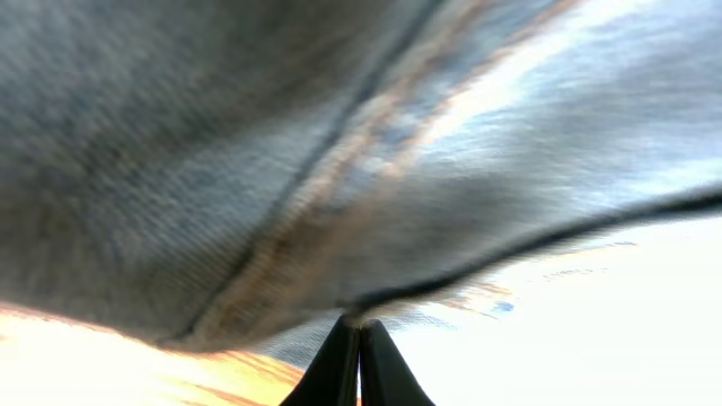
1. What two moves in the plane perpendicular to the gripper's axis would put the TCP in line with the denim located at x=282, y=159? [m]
0.019 m left and 0.042 m up.
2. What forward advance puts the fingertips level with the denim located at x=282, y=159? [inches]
0.6 in.
